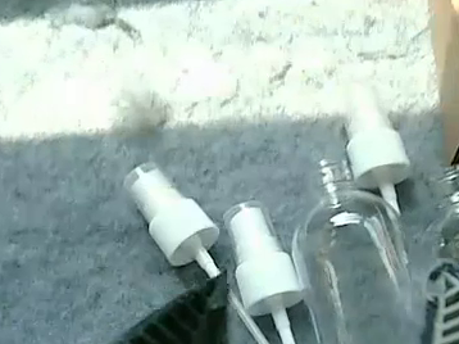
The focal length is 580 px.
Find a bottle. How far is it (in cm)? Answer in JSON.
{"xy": [348, 245], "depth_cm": 21.8}
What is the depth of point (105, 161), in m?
0.252
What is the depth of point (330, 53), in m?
0.266
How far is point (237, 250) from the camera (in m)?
0.216
